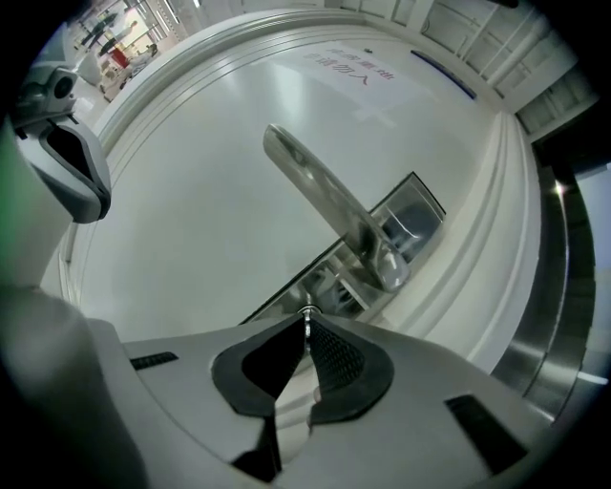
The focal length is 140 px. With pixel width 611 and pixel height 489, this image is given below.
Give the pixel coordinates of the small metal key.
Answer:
[307,312]

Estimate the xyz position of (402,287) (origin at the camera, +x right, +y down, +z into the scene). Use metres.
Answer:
(0.103, 0.047, 0.135)

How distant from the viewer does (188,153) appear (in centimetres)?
15.5

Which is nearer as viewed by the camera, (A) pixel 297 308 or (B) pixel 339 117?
(A) pixel 297 308

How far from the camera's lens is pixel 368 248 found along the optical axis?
7.6 cm

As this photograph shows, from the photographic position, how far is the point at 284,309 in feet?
0.43

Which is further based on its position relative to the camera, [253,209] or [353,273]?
[253,209]

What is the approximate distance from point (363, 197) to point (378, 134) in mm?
101

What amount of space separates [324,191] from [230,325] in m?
0.16

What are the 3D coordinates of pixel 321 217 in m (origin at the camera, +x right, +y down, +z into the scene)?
(0.015, -0.028, 0.146)

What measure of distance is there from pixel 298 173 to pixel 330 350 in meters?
0.12

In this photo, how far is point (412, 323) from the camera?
4.13 inches

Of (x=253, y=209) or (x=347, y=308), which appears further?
(x=253, y=209)

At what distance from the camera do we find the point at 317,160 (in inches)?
3.09

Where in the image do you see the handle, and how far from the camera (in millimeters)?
(325,201), 81 millimeters

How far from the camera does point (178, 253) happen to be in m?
0.14

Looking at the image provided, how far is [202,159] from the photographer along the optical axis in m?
0.15

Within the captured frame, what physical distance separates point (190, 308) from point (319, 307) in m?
0.15

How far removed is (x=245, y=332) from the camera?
7.3cm

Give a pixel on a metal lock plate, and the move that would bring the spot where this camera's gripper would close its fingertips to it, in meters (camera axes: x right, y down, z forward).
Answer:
(406, 215), offset (0.115, -0.085, 0.030)
